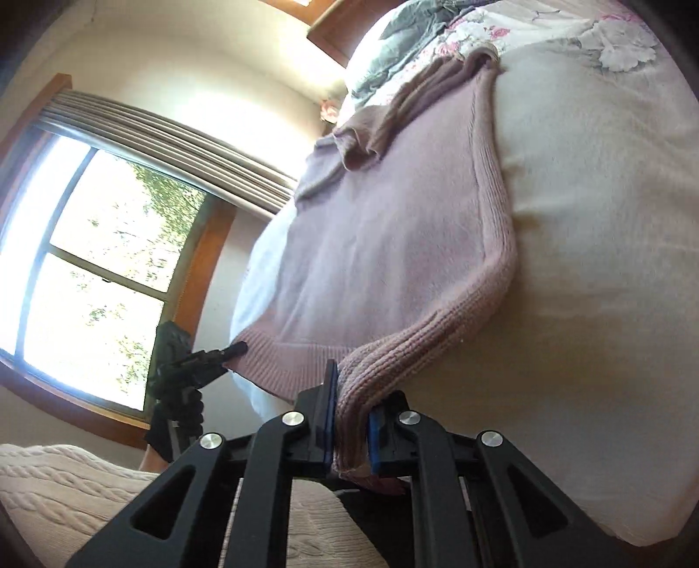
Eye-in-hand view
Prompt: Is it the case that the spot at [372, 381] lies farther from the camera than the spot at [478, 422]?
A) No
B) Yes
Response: A

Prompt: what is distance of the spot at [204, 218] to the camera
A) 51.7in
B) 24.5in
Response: A

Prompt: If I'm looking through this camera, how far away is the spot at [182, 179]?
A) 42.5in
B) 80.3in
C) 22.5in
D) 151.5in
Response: A

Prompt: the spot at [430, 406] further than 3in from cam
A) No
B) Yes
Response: B

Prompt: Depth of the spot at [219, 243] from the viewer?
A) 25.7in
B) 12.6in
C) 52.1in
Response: C

